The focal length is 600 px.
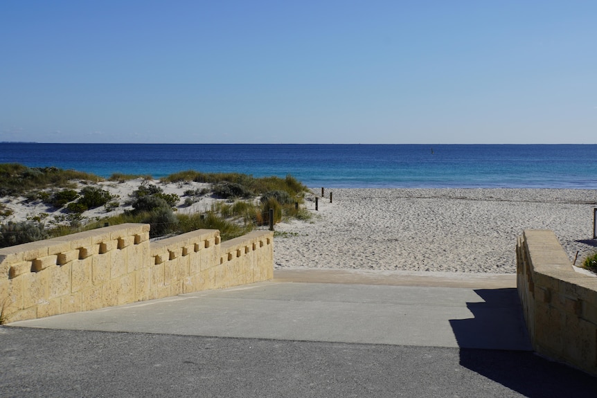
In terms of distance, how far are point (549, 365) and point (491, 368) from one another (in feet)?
1.76

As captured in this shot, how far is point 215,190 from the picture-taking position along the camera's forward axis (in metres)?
30.8

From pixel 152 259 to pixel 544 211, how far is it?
26.3 metres

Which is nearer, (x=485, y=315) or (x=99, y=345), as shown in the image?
(x=99, y=345)

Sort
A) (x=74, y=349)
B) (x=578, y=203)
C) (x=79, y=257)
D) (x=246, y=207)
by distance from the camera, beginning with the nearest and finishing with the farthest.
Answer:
(x=74, y=349)
(x=79, y=257)
(x=246, y=207)
(x=578, y=203)

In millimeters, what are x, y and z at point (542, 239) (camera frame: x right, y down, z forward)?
(3077, 506, 7520)

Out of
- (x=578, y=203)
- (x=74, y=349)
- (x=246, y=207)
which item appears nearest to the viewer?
(x=74, y=349)

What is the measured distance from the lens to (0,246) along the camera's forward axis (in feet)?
45.6

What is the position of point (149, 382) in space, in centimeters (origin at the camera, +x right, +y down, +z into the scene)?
(-104, 129, 419)

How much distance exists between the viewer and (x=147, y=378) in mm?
4262

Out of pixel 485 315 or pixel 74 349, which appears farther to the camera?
pixel 485 315

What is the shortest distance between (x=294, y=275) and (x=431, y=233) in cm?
963

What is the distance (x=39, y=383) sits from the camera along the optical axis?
409 cm

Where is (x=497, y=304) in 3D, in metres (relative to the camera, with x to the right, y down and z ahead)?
(2.76, 1.47, 8.26)

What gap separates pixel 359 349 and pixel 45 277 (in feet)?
9.97

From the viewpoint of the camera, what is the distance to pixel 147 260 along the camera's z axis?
7.26m

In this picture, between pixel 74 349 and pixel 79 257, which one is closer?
pixel 74 349

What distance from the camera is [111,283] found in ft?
21.9

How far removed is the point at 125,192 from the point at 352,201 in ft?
41.2

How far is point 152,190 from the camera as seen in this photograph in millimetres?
29562

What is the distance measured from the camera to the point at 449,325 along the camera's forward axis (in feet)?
20.0

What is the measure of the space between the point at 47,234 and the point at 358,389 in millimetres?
13151

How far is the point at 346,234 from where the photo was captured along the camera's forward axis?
21.7 metres
